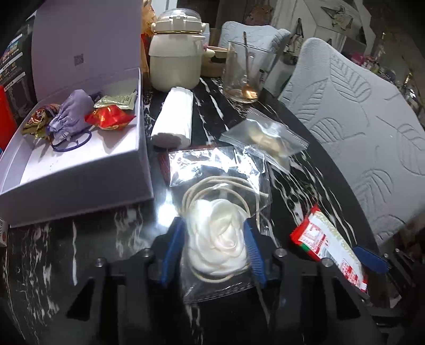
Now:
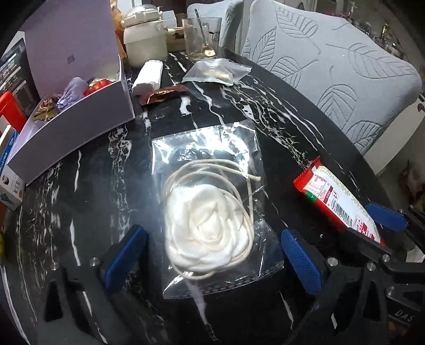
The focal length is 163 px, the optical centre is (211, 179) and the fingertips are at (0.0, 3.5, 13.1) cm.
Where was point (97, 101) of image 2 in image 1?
[108, 169]
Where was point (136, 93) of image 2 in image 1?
[157, 143]
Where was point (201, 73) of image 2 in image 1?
[248, 135]
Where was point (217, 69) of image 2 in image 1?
[275, 142]
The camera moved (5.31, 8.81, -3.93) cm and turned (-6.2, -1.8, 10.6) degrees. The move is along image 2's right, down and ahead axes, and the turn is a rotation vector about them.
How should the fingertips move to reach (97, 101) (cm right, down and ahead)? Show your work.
Match in image 1: (108, 169)
Lens distortion: too large to triangulate
Depth ~ 13.5 cm
Right of the camera ~ -12.9 cm
Down from the camera ~ -8.9 cm
Offset = (right, down, depth) - fingertips = (-12.9, -8.9, 13.5) - (0.0, 3.5, 13.1) = (-12.9, -12.4, 0.4) cm
Between the fingers? no
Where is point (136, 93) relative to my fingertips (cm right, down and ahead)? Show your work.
Match in image 1: (157, 143)
Lens distortion: too large to triangulate
Depth ~ 20.8 cm
Right of the camera ~ -11.7 cm
Down from the camera ~ -13.5 cm
Offset = (right, down, depth) - fingertips = (-11.7, -13.5, 20.8) - (0.0, 3.5, 13.1) = (-11.7, -17.0, 7.7) cm
Between the fingers? no
